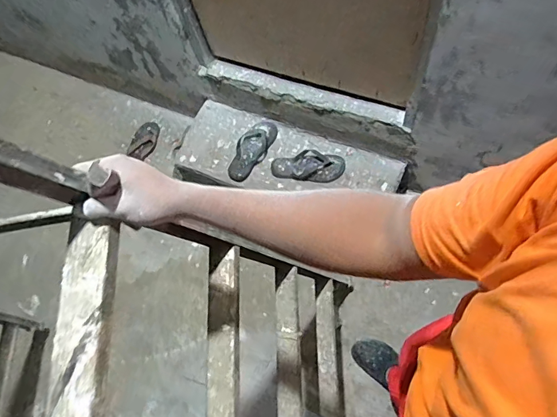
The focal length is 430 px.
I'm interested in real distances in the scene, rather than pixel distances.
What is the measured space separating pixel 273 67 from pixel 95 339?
1168mm

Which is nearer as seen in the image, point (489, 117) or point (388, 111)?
point (489, 117)

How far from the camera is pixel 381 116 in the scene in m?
1.334

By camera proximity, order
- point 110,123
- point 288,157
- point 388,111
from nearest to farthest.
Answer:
point 388,111
point 288,157
point 110,123

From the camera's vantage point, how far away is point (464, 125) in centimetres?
113.0

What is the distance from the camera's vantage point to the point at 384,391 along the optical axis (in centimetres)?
140.0

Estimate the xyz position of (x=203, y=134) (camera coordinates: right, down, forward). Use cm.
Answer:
(-28.4, -27.9, 163.3)

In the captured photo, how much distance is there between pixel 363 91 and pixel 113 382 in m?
1.280

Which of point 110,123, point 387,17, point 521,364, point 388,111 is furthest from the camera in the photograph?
point 110,123

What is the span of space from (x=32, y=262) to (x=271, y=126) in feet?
3.632

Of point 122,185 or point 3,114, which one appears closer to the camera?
point 122,185

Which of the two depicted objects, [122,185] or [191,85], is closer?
[122,185]

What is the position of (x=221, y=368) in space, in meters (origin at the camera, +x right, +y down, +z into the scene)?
(-0.093, 0.261, 0.705)

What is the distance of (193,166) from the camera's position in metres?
1.584

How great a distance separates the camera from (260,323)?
148.3 centimetres

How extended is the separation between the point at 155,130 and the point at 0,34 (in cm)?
86.4

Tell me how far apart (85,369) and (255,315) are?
108.1 cm

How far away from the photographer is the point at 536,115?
3.244 feet

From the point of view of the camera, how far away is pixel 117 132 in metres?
1.897

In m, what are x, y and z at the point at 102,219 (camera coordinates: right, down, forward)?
(-0.202, 0.013, 0.495)

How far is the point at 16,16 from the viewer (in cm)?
173.0

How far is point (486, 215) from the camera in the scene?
0.332 m

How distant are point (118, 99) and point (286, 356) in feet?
4.930
